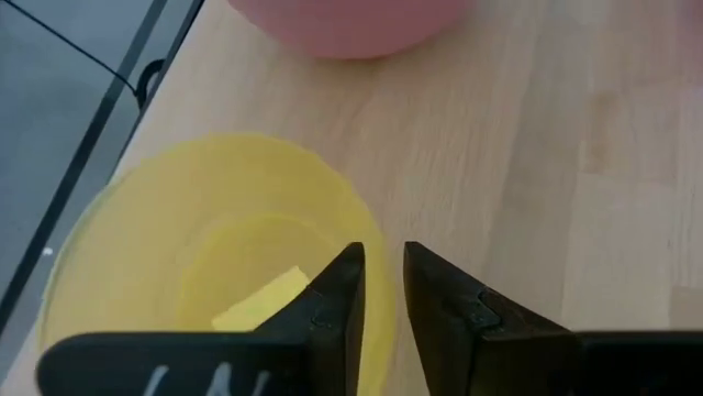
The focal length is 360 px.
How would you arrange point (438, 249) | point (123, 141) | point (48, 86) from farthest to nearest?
point (48, 86) > point (123, 141) > point (438, 249)

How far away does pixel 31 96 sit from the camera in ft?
4.87

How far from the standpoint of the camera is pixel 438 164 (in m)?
0.17

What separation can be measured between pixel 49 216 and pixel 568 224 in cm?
163.9

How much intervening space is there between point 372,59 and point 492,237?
0.12m

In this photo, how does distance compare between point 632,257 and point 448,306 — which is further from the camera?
point 632,257

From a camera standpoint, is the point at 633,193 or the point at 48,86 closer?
the point at 633,193

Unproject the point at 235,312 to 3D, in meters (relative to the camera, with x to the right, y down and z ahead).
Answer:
(-0.053, 0.050, 0.159)

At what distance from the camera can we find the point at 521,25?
0.23 meters

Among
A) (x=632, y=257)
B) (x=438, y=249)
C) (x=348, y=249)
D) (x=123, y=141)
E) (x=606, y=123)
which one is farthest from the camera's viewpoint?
(x=123, y=141)

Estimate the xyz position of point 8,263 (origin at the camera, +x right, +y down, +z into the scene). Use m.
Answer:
(-1.225, 0.218, 1.247)

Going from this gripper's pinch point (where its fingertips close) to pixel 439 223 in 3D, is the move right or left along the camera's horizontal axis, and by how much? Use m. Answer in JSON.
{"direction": "right", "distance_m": 0.027}

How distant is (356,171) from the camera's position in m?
0.17

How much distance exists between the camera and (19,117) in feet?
4.79

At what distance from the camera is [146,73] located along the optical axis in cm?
103.4

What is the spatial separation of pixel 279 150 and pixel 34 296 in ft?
4.92

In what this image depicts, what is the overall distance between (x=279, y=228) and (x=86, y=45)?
189.4 centimetres

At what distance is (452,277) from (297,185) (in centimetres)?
10.5

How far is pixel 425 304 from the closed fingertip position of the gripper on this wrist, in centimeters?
2.9

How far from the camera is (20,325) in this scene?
116.3 cm

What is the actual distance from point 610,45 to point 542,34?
0.04 meters

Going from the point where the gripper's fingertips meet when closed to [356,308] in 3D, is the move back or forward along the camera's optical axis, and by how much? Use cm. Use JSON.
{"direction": "back", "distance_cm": 3.2}

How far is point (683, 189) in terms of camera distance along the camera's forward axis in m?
0.18

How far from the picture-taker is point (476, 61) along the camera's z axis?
6.98 inches

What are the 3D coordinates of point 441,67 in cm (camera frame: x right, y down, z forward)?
(4.4, -6.8, 18.0)

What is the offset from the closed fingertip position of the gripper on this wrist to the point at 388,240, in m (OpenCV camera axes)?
(0.005, -0.002, 0.048)

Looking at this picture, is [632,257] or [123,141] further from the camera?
[123,141]
